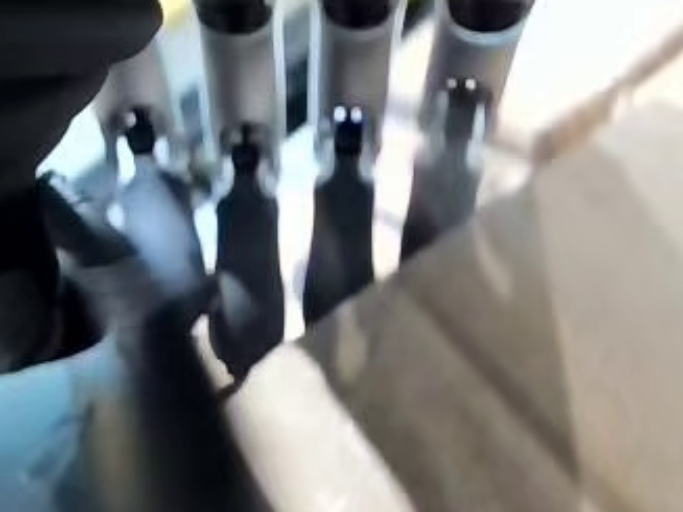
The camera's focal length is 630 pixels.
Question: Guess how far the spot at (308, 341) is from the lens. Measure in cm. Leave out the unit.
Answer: 10.6

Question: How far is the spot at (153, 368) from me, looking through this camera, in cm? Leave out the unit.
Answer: 9.0

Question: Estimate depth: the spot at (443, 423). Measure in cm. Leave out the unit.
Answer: 10.0

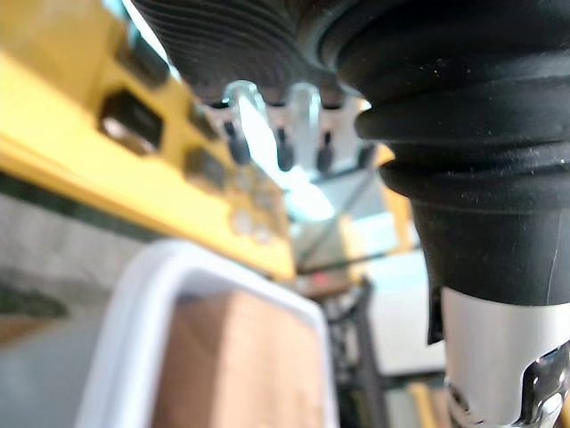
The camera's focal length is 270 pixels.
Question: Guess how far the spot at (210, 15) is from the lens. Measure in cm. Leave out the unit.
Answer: 6.6

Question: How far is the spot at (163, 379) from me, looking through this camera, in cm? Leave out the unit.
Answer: 18.2

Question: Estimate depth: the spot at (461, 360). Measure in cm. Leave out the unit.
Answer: 8.0

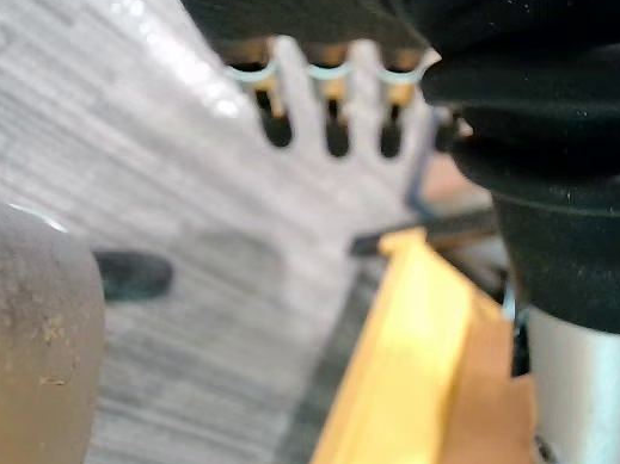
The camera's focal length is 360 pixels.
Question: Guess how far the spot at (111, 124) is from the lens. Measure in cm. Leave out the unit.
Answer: 53.0

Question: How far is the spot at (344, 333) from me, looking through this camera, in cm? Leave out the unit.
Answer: 65.3

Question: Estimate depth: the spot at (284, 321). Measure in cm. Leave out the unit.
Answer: 60.9

